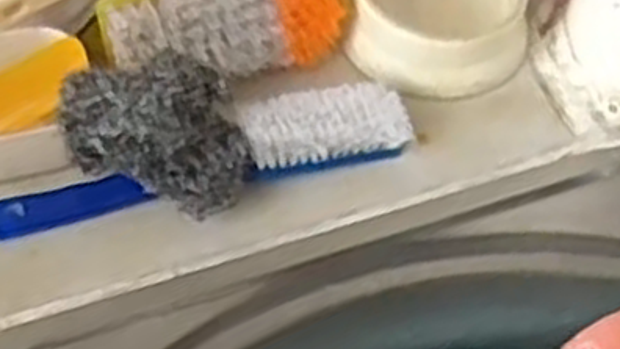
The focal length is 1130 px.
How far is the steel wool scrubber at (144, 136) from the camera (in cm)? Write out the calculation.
Edges: (63, 138), (246, 138)
Actual size ≈ 9.6 cm
Size in the image = 246 - 63 = 183 px
Depth = focal length * actual size / size in the image = 1130 * 9.6 / 183 = 59.3 cm
